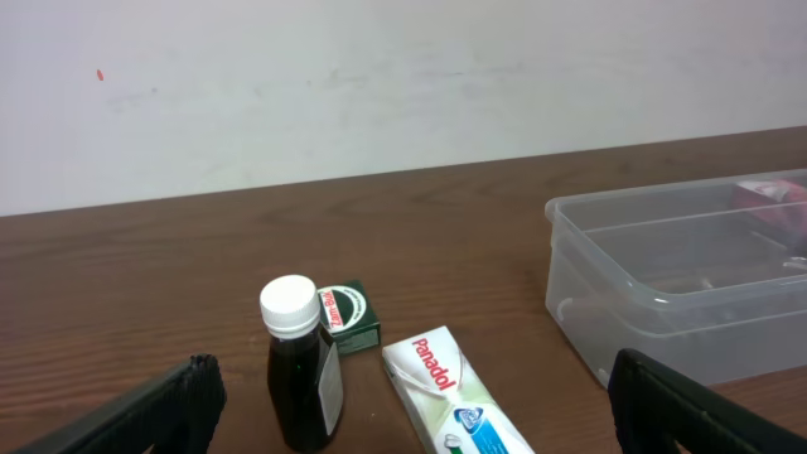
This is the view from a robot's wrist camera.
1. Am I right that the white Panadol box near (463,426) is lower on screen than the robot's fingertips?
yes
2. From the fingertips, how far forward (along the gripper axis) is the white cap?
10.0 cm
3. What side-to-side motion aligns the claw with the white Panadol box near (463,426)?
3.2 cm to the right
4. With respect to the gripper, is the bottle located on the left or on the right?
left
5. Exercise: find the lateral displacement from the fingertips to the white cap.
5.8 cm to the left
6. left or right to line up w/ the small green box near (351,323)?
left
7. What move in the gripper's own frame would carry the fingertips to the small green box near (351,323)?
4.2 cm to the left; 13.1 cm down; 17.8 cm forward
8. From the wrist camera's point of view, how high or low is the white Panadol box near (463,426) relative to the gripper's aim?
13.0 cm down
